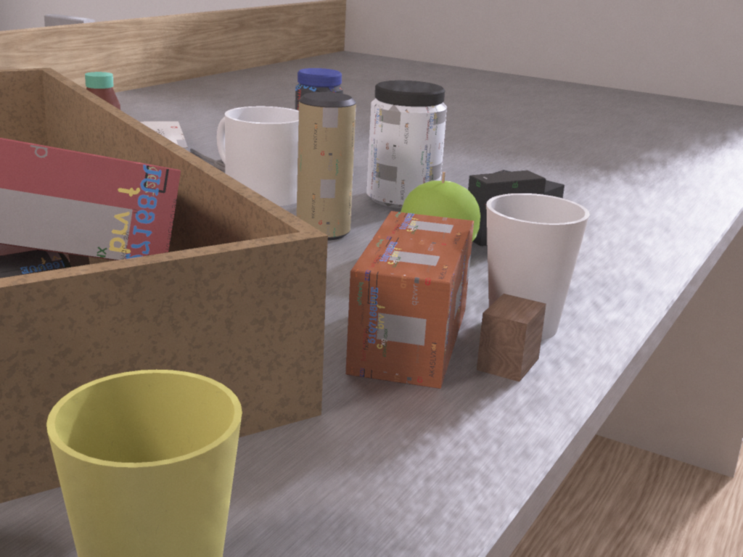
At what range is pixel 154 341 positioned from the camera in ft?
1.620

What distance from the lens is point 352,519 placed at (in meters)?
0.480

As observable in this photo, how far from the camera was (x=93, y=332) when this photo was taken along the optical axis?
47.3cm

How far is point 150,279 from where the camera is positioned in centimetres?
48.0

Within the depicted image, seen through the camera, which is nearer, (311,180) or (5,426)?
(5,426)

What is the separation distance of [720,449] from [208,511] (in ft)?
5.674

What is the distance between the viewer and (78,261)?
0.708 m

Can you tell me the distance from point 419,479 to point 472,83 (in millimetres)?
1335

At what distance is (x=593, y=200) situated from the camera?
3.454 feet

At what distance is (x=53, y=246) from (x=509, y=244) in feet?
1.033

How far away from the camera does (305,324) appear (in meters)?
0.545

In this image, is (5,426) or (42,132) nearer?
(5,426)

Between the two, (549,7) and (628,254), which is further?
(549,7)

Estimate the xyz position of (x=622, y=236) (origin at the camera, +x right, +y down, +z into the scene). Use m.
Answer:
(0.258, -0.044, 0.938)

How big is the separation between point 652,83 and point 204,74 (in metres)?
0.841

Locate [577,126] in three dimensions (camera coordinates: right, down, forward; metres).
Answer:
(0.322, -0.237, 1.428)

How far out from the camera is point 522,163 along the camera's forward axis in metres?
1.195
